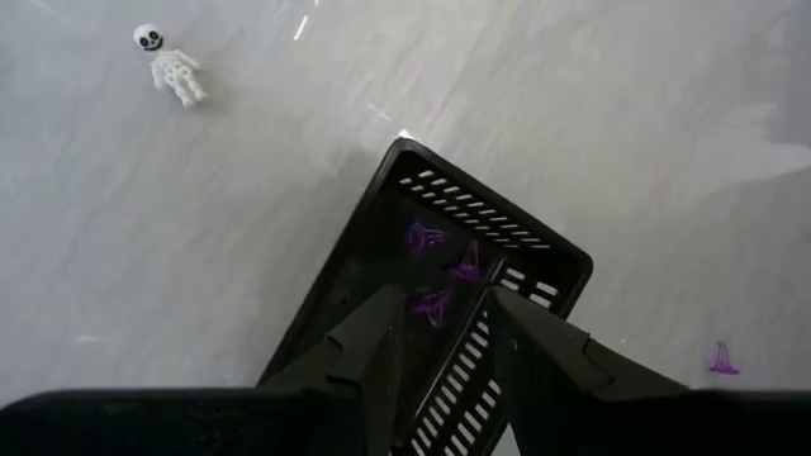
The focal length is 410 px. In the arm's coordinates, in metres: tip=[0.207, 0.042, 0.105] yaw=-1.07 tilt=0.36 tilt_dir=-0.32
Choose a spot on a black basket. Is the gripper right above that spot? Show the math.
Black basket: at (432, 222)
Spot straight below the gripper: (374, 246)
Error right in the picture ~ 0.030 m
Error up in the picture ~ 0.012 m
Picture right, in the arm's axes = (cos(yaw), sin(yaw)) = (cos(-1.07), sin(-1.07)) = (0.480, -0.877)
Picture up, in the arm's axes = (-sin(yaw), cos(yaw)) = (0.877, 0.480)
Move = error right * picture right + error up * picture up = 0.030 * (0.480, -0.877) + 0.012 * (0.877, 0.480) = (0.025, -0.021) m
Target = tip + move = (0.207, 0.042) + (0.025, -0.021) = (0.232, 0.021) m
Distance to move = sqrt(0.025**2 + (-0.021)**2) = 0.033 m
Lined up (within 0.02 m)? 0.033 >= 0.02, so no
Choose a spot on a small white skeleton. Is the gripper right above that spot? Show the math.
Small white skeleton: at (175, 65)
Spot straight below the gripper: (374, 246)
Error right in the picture ~ -0.087 m
Error up in the picture ~ 0.082 m
Picture right, in the arm's axes = (cos(yaw), sin(yaw)) = (cos(-1.07), sin(-1.07)) = (0.480, -0.877)
Picture up, in the arm's axes = (-sin(yaw), cos(yaw)) = (0.877, 0.480)
Move = error right * picture right + error up * picture up = -0.087 * (0.480, -0.877) + 0.082 * (0.877, 0.480) = (0.030, 0.116) m
Target = tip + move = (0.207, 0.042) + (0.030, 0.116) = (0.237, 0.158) m
Distance to move = sqrt(0.030**2 + 0.116**2) = 0.120 m
Lined up (within 0.02 m)? 0.120 >= 0.02, so no
